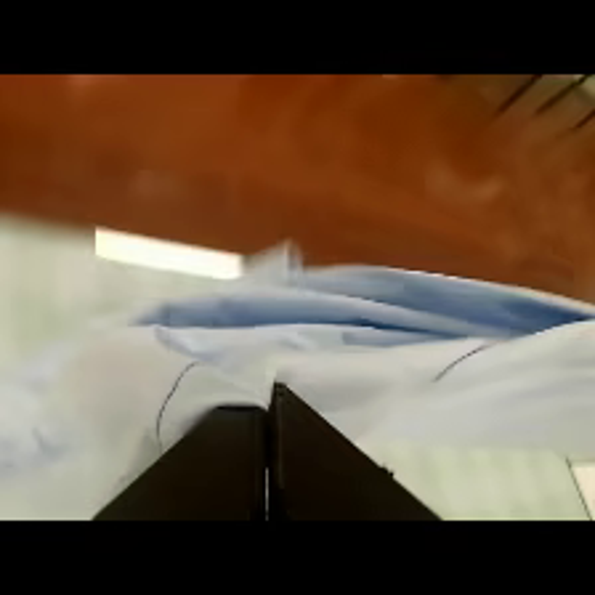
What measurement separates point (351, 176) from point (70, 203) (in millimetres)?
446

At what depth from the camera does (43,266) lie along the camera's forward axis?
0.59 m

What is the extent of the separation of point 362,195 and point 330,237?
0.12 metres

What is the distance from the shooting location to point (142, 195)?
701 millimetres

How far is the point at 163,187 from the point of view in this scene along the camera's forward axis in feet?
2.38

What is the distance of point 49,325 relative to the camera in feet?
1.87

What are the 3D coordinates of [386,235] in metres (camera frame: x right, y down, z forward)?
(0.158, -0.105, 0.923)

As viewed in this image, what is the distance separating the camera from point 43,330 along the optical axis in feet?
1.85

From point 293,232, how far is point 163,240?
191 millimetres

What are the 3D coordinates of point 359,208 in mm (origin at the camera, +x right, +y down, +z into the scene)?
(118, -143, 916)

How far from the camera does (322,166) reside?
91.4cm

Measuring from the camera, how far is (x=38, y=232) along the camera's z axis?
0.61 m

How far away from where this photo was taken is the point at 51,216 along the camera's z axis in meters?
0.62

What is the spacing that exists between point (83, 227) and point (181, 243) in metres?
0.11

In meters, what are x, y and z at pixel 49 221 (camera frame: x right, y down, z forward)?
(-0.222, -0.084, 0.620)

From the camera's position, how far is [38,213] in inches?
24.34

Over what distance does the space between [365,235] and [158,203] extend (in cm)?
31.6
